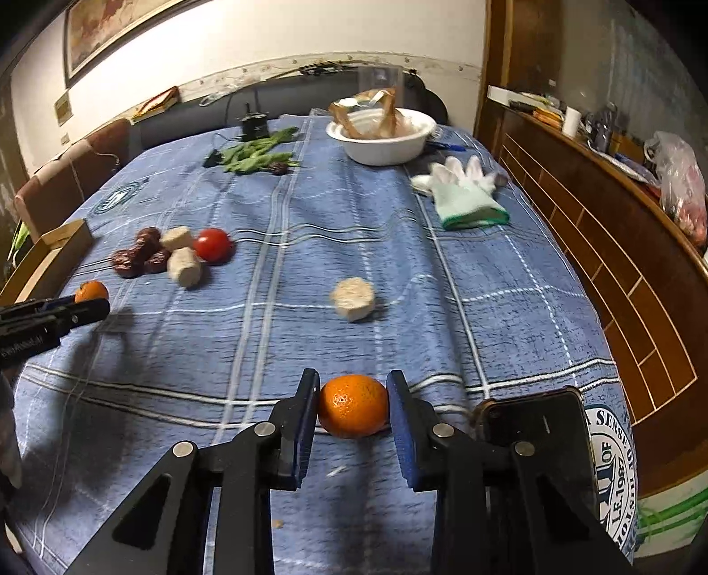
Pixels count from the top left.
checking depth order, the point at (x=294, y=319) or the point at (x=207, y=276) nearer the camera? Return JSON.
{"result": "point at (x=294, y=319)"}
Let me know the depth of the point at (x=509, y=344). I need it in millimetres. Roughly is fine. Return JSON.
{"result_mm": 154}
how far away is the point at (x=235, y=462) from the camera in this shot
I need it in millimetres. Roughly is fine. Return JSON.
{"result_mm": 58}
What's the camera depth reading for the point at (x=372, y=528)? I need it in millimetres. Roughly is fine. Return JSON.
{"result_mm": 88}
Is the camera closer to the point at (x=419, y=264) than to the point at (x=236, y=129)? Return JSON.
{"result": true}
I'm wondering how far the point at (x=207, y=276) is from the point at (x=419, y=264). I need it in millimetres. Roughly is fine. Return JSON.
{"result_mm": 167}
